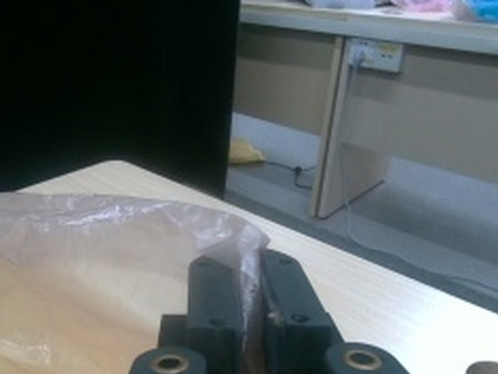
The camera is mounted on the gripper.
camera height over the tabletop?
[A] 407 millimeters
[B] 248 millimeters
[B]
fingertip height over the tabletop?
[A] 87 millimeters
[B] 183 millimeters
[B]
